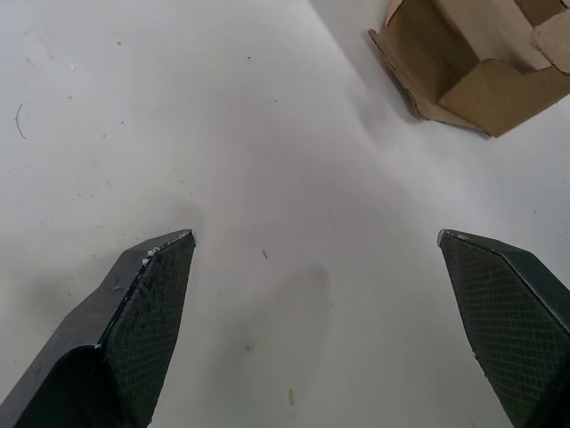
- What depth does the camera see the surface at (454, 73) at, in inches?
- 7.6 inches
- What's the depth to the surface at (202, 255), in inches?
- 4.4 inches
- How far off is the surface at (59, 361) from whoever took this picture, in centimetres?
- 5.3 centimetres
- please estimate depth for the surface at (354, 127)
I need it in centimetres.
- 15.5 centimetres
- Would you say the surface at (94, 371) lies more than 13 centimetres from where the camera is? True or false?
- false
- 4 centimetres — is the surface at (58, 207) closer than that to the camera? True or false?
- false
